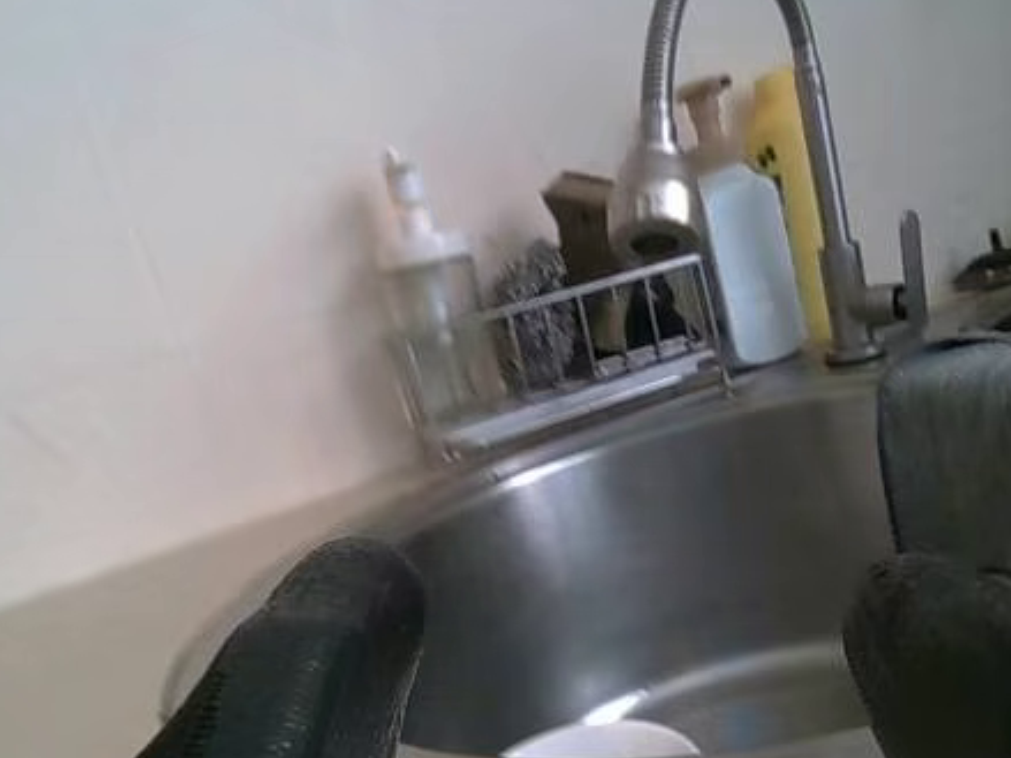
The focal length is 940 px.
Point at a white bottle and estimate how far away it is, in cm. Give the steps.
Position in the image: (742, 220)
Edges: (713, 77), (770, 362)
Size in pixels = √((770 − 713)² + (362 − 77)²) = 291 px
Actual size ≈ 18.8 cm
Depth = focal length × actual size / size in pixels = 940 × 18.8 / 291 = 60.7 cm
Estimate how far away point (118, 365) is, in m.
0.54
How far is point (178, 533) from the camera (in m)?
0.57
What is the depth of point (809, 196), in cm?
63.6
